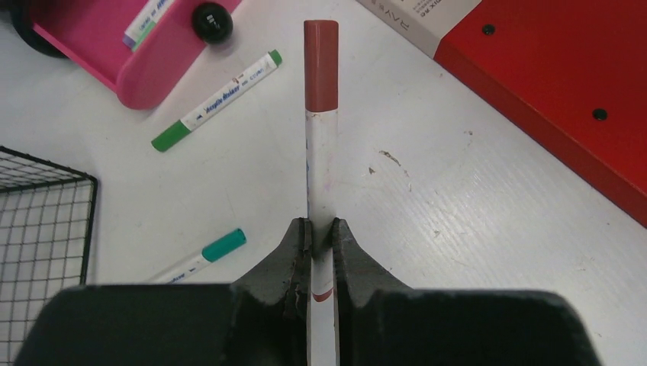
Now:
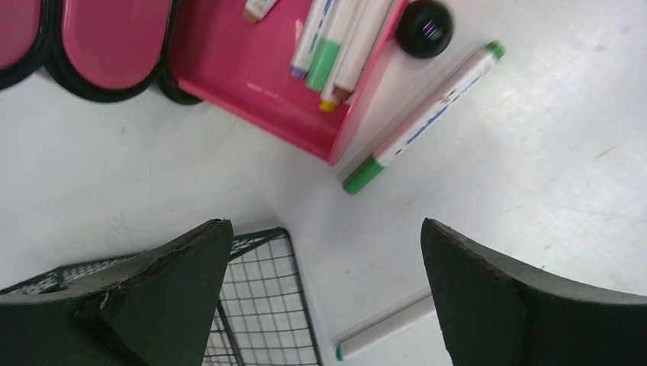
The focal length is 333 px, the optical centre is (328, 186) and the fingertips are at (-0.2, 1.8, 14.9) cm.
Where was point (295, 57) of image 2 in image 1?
[129, 28]
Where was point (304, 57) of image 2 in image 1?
[136, 31]
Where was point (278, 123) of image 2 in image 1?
[109, 77]
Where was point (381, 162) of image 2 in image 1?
[184, 124]
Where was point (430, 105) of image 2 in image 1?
[226, 83]
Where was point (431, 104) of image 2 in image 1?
[227, 82]
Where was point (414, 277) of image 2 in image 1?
[193, 233]
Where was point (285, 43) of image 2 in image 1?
[126, 19]
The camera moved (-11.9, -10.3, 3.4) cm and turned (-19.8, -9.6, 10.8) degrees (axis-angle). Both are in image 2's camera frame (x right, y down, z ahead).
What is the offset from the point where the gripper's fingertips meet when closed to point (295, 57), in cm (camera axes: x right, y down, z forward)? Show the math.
Match in image 1: (129, 28)
Lens distortion: small
Without the rotation = (129, 28) rotated by (19.8, 9.6, -10.8) degrees = (123, -74)
Shift in x = 123 − 295 = -172 px
Pixels from centre = 123 − 328 = -205 px
Depth = (focal length × move right − pixels from centre × move ahead) / shift = (333 × (-11.9) − (-205) × 3.4) / (-172) = (-3962.7 − (-697)) / (-172) = -3265.7 / (-172) = 19.0 cm
Right of the camera = (x − centre x) × depth / focal length = (295 − 328) × 19.0 / 333 = -1.9 cm
Down from the camera = (y − centre y) × depth / focal length = (57 − 186) × 19.0 / 333 = -7.4 cm
Offset = (right, down, depth) − fingertips = (-1.9, -7.4, 19.0) − (-0.2, 1.8, 14.9) = (-1.7, -9.2, 4.1) cm
Between the fingers? no
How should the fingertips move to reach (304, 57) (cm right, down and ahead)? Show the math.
Match in image 1: (136, 31)
Lens distortion: small
Without the rotation = (136, 31) rotated by (19.8, 9.6, -10.8) degrees = (131, -73)
Shift in x = 131 − 304 = -173 px
Pixels from centre = 131 − 328 = -197 px
Depth = (focal length × move right − pixels from centre × move ahead) / shift = (333 × (-11.9) − (-197) × 3.4) / (-173) = (-3962.7 − (-669.8)) / (-173) = -3292.9 / (-173) = 19.0 cm
Right of the camera = (x − centre x) × depth / focal length = (304 − 328) × 19.0 / 333 = -1.4 cm
Down from the camera = (y − centre y) × depth / focal length = (57 − 186) × 19.0 / 333 = -7.4 cm
Offset = (right, down, depth) − fingertips = (-1.4, -7.4, 19.0) − (-0.2, 1.8, 14.9) = (-1.2, -9.2, 4.1) cm
Between the fingers? no
